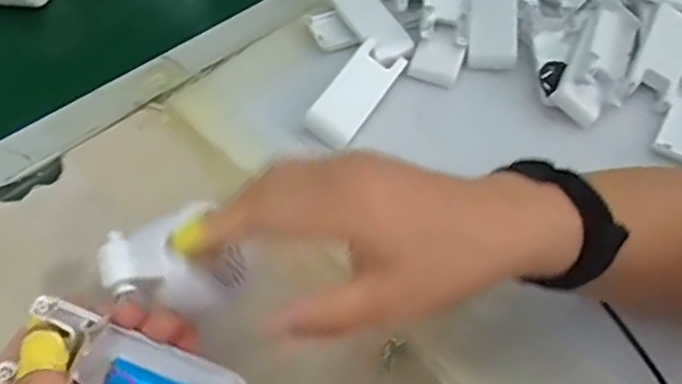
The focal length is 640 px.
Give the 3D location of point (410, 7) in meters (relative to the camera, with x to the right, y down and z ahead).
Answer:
(0.059, -0.156, 0.531)

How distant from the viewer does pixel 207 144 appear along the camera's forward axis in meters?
0.47

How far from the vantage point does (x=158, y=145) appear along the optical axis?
1.535 feet

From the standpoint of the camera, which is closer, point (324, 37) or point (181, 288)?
point (181, 288)

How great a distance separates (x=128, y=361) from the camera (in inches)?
11.52

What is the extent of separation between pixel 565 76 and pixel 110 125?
13.79 inches

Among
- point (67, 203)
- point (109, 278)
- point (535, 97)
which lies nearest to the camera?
point (109, 278)

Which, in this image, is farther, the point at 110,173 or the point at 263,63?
the point at 263,63

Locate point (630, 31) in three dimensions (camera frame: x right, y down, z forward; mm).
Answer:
(236, -132, 520)

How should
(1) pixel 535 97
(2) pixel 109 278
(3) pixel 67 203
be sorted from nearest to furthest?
(2) pixel 109 278 < (3) pixel 67 203 < (1) pixel 535 97

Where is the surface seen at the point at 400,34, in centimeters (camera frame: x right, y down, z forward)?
(4.9, -13.1, 52.3)

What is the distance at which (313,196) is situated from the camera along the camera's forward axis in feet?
0.89

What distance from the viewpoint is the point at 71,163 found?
458 mm

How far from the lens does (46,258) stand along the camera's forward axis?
0.41m

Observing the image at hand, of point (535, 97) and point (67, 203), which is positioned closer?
point (67, 203)

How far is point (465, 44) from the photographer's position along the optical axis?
1.695 ft

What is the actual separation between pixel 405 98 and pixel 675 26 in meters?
0.23

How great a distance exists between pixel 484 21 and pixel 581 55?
0.271 feet

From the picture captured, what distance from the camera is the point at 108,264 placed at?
0.962ft

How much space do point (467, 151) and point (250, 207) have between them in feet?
0.93

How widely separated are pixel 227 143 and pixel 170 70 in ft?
0.31

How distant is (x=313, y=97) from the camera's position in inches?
19.42

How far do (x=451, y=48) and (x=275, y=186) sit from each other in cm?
29.4
